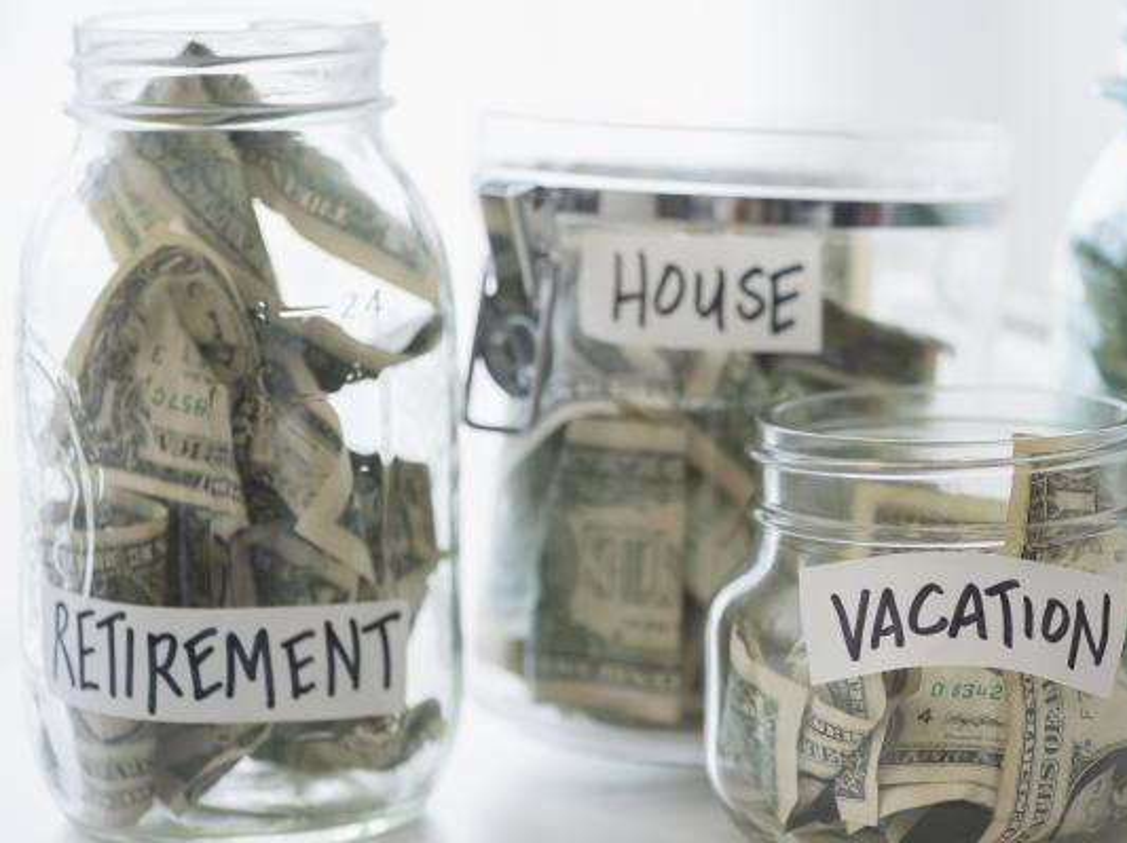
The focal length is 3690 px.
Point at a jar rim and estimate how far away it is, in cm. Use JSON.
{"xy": [749, 157], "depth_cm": 85.7}
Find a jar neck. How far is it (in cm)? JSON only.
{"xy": [950, 470], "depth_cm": 76.3}
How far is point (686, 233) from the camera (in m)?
0.846
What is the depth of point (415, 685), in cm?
82.2
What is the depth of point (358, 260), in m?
0.798
